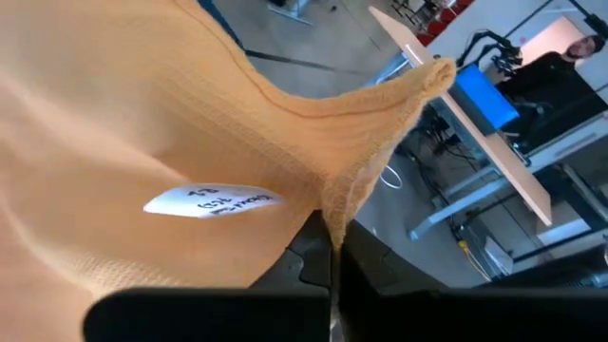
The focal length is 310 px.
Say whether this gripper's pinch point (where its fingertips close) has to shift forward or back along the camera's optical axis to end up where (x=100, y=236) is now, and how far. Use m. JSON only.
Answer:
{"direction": "forward", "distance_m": 0.061}

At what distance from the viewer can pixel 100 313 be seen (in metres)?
0.04

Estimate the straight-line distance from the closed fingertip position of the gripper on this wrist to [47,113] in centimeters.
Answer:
18.9

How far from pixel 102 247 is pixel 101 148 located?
5.8cm

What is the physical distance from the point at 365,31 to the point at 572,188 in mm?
3696

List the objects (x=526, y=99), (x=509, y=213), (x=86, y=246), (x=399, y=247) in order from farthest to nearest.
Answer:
1. (x=509, y=213)
2. (x=526, y=99)
3. (x=399, y=247)
4. (x=86, y=246)

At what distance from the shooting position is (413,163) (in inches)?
127.81

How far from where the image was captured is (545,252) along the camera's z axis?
117.38 inches

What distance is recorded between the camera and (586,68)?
2.70 metres

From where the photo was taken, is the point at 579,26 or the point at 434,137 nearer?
the point at 579,26

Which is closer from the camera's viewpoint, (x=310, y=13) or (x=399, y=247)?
(x=399, y=247)

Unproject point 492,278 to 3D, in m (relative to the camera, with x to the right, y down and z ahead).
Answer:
(1.739, 0.981, 2.793)

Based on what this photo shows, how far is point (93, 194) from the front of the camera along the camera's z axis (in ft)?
0.58

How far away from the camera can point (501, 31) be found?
3.15m

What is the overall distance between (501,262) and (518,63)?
1.92 metres

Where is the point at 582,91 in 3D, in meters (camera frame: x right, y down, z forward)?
(2.394, -0.681, 2.606)

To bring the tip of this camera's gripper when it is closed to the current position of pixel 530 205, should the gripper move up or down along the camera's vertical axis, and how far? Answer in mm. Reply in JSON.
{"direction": "down", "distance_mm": 192}

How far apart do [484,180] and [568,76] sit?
1.14 m

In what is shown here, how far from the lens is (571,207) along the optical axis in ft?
8.93

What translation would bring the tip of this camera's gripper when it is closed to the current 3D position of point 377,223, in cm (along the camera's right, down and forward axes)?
(52.2, 35.1, 207.3)

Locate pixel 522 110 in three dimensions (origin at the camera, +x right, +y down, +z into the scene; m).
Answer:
(1.975, -0.544, 2.733)

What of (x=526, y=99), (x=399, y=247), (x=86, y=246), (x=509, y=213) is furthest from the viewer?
(x=509, y=213)

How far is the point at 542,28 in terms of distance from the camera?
2918 millimetres

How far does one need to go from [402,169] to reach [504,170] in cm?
109.8

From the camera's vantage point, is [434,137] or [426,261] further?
[434,137]

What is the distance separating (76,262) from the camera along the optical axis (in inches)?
6.57

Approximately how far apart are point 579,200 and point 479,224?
0.82 metres
